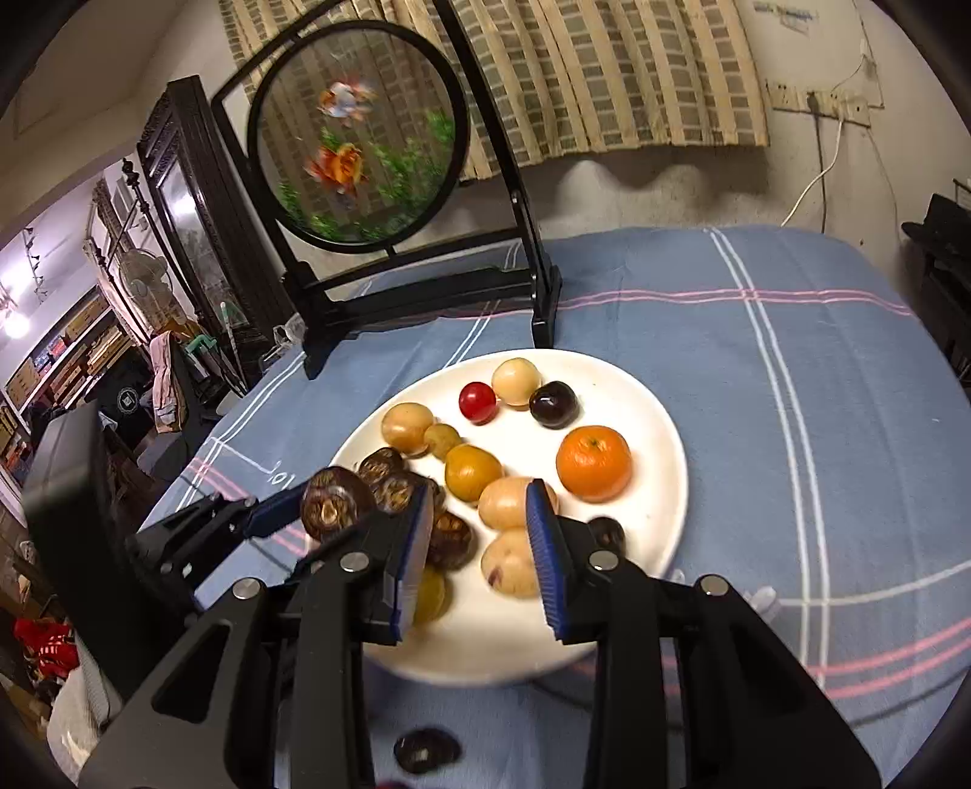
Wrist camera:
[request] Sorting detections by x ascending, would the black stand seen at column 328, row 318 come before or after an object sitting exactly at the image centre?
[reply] Before.
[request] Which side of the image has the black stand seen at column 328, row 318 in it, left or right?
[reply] Left.
